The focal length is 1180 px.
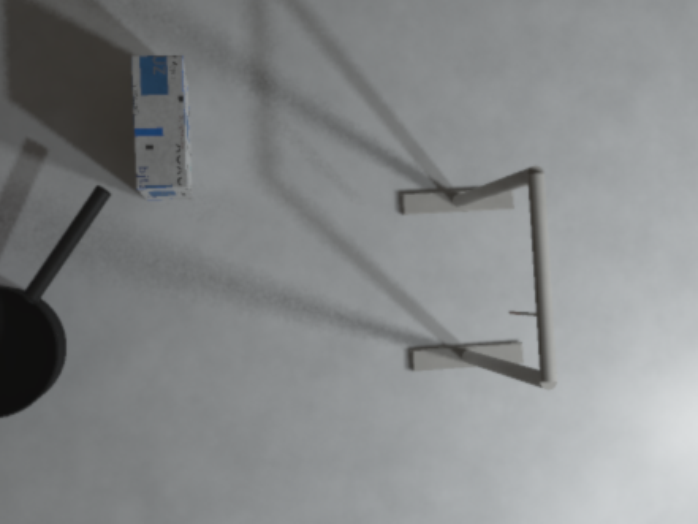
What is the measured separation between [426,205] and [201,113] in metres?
0.337

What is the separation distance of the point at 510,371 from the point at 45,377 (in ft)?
2.109

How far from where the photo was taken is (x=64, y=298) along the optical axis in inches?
63.51

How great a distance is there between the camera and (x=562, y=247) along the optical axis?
5.533 feet

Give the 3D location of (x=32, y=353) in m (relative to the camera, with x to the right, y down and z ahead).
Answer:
(-0.426, 0.124, 1.604)

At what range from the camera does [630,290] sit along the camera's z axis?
1.696 metres

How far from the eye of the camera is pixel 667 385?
169.9 cm

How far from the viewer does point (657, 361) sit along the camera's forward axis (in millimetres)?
1698

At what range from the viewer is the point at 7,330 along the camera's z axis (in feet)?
5.252

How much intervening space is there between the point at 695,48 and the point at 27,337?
1.037 m

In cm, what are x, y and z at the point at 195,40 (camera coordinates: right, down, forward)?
(-21.2, -30.7, 163.7)

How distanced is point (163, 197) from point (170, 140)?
164 millimetres

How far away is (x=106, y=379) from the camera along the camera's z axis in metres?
1.617

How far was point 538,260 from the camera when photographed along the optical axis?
1234 millimetres
